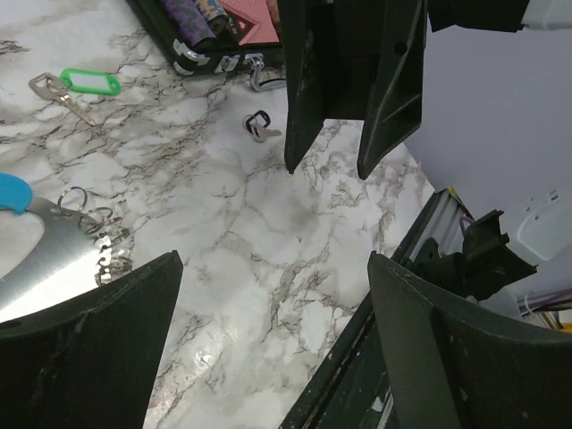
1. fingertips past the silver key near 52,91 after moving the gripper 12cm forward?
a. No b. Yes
a.
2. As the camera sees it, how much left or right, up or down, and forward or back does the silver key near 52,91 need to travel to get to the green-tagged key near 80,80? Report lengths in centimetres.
right 1.3cm, up 1.6cm and forward 1.8cm
